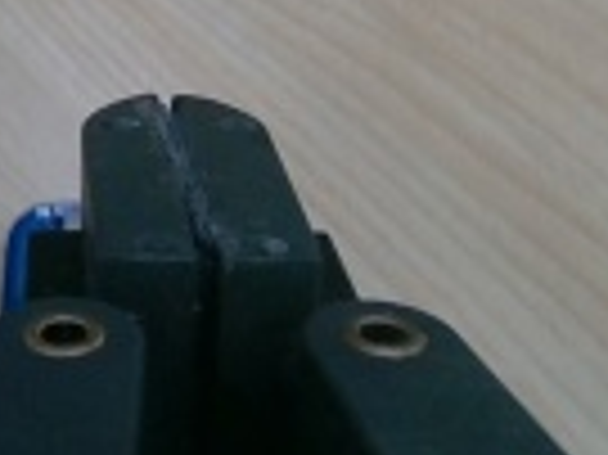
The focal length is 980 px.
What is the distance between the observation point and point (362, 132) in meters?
0.26

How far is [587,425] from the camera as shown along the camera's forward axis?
8.91 inches

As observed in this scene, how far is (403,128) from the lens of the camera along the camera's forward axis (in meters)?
0.26

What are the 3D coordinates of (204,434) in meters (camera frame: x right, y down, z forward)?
(-0.008, 0.017, 0.081)

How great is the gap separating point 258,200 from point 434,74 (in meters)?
0.19

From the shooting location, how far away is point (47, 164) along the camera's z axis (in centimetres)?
23.4

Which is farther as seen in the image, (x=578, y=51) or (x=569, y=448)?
(x=578, y=51)

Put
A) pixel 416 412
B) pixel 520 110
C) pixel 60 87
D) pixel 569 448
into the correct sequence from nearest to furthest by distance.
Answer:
pixel 416 412 → pixel 569 448 → pixel 60 87 → pixel 520 110

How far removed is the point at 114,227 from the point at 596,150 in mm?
206

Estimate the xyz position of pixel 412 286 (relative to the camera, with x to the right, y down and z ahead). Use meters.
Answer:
(0.023, 0.013, 0.236)

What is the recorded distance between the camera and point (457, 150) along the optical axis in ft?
0.85

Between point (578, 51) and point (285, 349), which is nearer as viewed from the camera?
point (285, 349)

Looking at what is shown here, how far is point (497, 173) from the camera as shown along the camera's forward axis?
257 mm

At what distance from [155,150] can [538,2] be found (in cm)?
22.2

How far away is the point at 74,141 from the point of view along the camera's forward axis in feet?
0.79

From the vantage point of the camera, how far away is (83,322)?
7.0 centimetres

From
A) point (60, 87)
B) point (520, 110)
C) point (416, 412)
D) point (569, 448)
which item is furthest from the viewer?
point (520, 110)

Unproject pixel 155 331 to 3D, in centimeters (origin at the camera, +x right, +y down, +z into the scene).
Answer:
(-1.2, 0.8, 7.8)

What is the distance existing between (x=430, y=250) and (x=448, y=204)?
1.4cm

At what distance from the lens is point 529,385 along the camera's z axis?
0.23 m

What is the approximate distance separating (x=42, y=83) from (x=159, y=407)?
0.18 m

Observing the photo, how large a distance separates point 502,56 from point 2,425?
0.24 metres

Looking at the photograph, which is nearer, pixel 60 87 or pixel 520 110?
pixel 60 87
